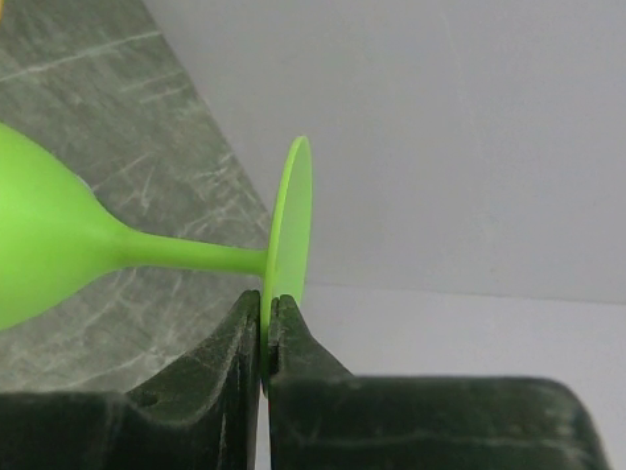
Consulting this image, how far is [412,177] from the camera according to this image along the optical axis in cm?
54.1

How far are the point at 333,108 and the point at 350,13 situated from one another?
0.332 ft

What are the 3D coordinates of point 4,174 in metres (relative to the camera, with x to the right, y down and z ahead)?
(-0.086, -0.017, 0.140)

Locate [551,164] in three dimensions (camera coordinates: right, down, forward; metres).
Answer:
(0.208, -0.062, 0.461)

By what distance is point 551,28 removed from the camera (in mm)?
389

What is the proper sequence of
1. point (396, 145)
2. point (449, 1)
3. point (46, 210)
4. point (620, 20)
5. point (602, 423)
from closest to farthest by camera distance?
point (46, 210) < point (620, 20) < point (449, 1) < point (602, 423) < point (396, 145)

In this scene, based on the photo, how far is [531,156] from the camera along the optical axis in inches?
18.31

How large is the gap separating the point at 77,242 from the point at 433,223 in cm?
46.7

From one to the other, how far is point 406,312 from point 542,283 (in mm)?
153

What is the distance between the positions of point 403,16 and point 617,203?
0.245 meters

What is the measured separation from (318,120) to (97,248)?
424mm

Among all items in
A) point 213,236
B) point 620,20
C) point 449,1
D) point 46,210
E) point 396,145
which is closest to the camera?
point 46,210

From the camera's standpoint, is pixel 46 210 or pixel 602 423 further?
pixel 602 423

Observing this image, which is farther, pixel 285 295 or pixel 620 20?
pixel 620 20

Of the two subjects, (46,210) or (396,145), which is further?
(396,145)

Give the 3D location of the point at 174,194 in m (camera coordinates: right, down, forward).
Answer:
(-0.153, -0.044, 0.568)

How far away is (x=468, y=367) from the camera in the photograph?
53.4 centimetres

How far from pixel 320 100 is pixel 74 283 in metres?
0.414

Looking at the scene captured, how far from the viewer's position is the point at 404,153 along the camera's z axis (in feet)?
1.727

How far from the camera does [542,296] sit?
1.837 feet

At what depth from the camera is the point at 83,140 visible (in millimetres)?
478

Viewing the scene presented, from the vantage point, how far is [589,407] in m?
0.458

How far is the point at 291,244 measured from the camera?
0.158 meters
